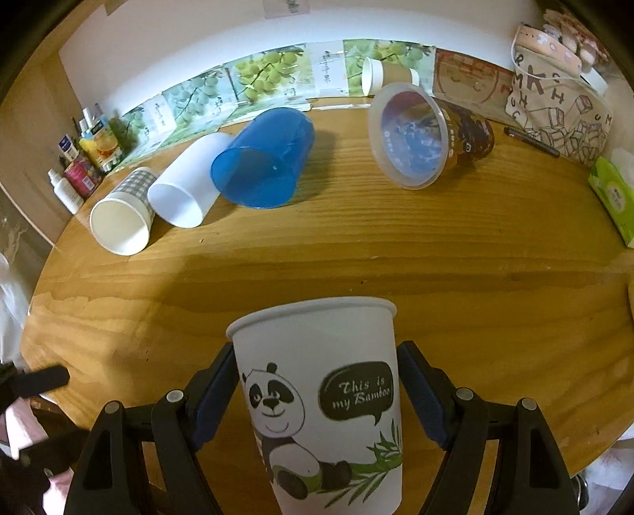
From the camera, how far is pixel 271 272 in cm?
16.3

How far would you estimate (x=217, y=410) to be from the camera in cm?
7.9

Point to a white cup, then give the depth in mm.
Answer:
(186, 194), 168 mm

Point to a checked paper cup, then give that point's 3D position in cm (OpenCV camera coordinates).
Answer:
(120, 223), at (-20.0, -5.6, 17.9)

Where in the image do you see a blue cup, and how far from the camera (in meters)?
[263,168], 0.167 meters

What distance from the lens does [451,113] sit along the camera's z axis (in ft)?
0.425

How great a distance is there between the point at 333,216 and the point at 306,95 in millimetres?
318

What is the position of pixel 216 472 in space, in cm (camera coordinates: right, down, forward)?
(-6.2, 11.5, 10.1)

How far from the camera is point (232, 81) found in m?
0.312

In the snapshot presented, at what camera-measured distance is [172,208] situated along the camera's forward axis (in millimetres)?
186

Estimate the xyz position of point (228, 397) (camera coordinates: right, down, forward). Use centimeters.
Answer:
(-3.9, 5.0, 8.9)

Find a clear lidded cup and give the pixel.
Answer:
(419, 136)

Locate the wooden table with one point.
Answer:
[455, 253]

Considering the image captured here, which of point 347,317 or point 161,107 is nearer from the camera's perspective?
point 347,317

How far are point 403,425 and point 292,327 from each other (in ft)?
0.291

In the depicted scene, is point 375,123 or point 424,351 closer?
point 424,351

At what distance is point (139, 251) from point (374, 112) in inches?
10.29

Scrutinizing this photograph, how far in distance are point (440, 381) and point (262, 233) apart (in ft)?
0.514

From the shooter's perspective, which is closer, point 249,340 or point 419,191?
point 249,340

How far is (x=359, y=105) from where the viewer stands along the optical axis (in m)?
0.293

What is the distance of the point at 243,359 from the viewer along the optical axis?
0.261ft

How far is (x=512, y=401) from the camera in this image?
0.099m

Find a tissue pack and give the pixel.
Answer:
[612, 194]
